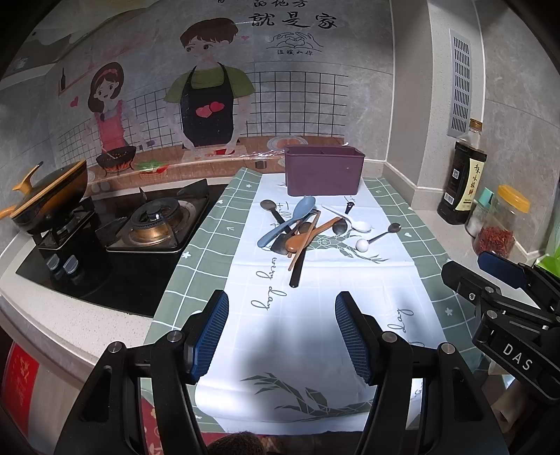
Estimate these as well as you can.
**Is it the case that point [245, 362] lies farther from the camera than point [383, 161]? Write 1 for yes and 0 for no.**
0

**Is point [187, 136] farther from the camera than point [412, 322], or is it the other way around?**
As for point [187, 136] and point [412, 322], the farther away is point [187, 136].

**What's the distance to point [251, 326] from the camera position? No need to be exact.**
The distance between the lens and point [251, 326] is 24 cm.

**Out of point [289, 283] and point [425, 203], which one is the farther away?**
In this photo, of point [289, 283] and point [425, 203], the more distant one is point [425, 203].

